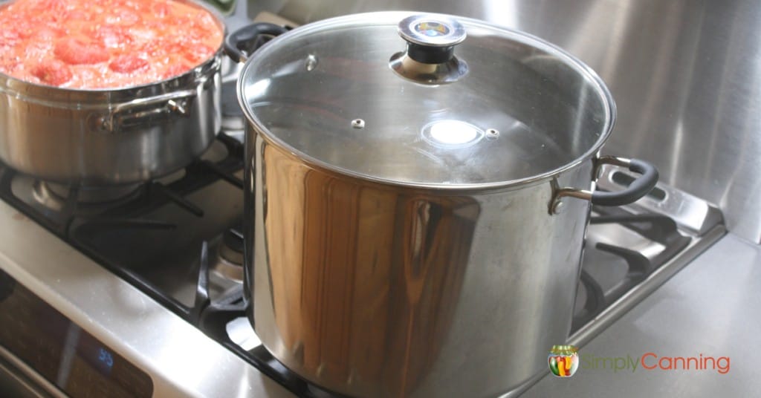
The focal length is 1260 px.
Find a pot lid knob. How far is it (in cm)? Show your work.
Position in the image: (432, 36)
Opposite edges: (399, 34), (464, 39)
Size in pixels = sqrt((464 - 399)**2 + (39 - 34)**2) = 65 px
True size ~ 5.4 cm
Distance from the camera = focal length * true size / size in pixels = 1260 * 5.4 / 65 = 104.7 cm
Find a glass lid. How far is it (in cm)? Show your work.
Position in the image: (426, 100)
Opposite edges: (241, 85), (612, 116)
Size in pixels = sqrt((612 - 241)**2 + (116 - 85)**2) = 372 px
True size ~ 32.2 cm
Distance from the camera = focal length * true size / size in pixels = 1260 * 32.2 / 372 = 109.1 cm
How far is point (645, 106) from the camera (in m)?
1.344
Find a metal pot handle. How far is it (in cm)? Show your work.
Position in the image: (613, 196)
Opposite edges: (550, 205), (658, 172)
Size in pixels = sqrt((658 - 550)**2 + (205 - 172)**2) = 113 px
True size ~ 8.7 cm
Distance from the camera = focal length * true size / size in pixels = 1260 * 8.7 / 113 = 97.0 cm
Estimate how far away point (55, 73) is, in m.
1.240
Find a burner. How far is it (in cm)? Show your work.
Position in the image: (82, 195)
Opposite edges: (32, 195), (137, 194)
Size in pixels = sqrt((137 - 32)**2 + (195 - 194)**2) = 105 px
True size ~ 11.3 cm
Distance from the camera = focal length * true size / size in pixels = 1260 * 11.3 / 105 = 135.6 cm
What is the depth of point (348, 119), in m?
1.088
